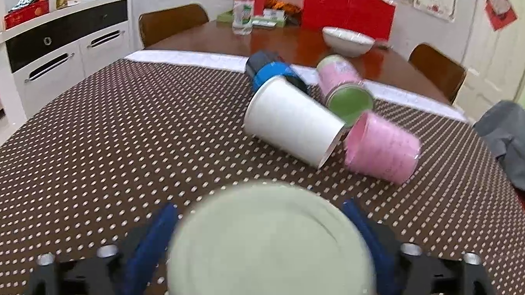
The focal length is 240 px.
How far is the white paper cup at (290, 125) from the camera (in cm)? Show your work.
Physical span ≈ 6.1 cm
Edge pixels: (277, 147), (310, 97)
Span in the image = √((310 − 277)² + (147 − 97)²) = 60 px
Depth = focal length × physical span / span in the image = 240 × 6.1 / 60 = 24.4 cm
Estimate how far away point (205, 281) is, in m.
0.067
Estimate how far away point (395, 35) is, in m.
1.061
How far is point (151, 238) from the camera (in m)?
0.081
